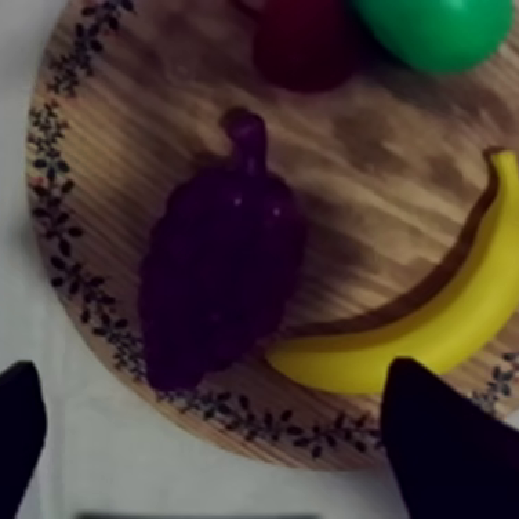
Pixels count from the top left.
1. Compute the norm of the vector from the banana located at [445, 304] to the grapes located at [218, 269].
100 millimetres
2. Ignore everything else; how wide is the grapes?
62 millimetres
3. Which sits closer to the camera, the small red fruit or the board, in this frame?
the small red fruit
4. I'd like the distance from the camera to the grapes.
209 millimetres
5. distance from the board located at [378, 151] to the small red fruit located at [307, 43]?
66 millimetres
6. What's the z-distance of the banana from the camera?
221 millimetres
